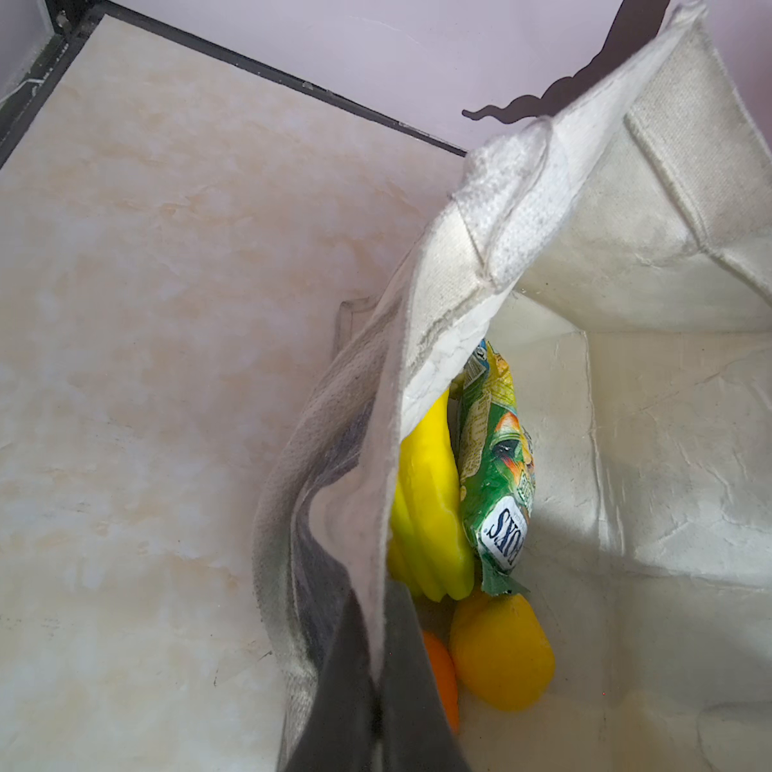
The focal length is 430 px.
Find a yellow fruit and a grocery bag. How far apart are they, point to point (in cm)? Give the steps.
Yellow fruit: at (500, 644), depth ~ 26.0 cm
Grocery bag: at (722, 567), depth ~ 27.0 cm
Offset in the image plane ~ 14.8 cm
Depth offset = 27.0 - 26.0 = 1.0 cm
Distance = sqrt(offset in the image plane**2 + depth offset**2) = sqrt(14.8**2 + 1.0**2) = 14.8 cm
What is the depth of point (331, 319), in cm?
40.5
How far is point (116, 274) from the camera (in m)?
0.356
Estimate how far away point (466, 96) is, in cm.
53.5
